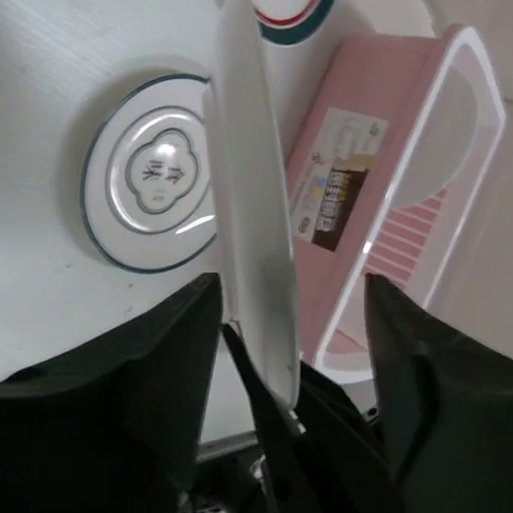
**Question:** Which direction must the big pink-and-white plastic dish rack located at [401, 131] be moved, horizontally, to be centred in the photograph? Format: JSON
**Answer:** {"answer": "left"}

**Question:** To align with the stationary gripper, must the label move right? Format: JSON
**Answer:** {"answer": false}

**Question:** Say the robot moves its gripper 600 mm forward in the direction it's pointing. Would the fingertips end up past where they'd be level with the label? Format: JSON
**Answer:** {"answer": true}

